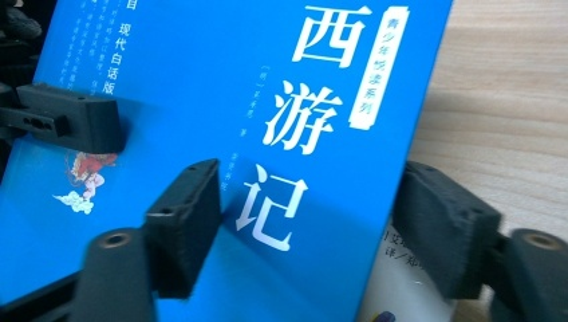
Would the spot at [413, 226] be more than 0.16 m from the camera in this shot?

No.

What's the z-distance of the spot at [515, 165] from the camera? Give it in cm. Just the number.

11.0

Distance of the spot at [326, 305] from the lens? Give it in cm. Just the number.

7.7

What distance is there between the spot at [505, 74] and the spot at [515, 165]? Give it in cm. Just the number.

4.6

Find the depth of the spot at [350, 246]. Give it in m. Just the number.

0.077

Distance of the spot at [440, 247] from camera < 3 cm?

No.

